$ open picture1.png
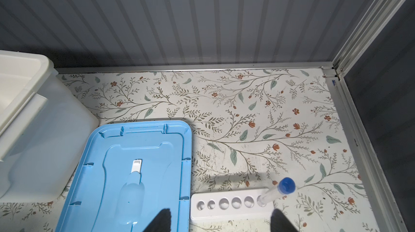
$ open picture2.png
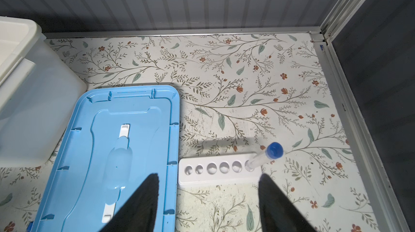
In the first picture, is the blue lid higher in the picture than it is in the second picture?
no
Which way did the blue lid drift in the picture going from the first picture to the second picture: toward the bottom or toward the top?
toward the top
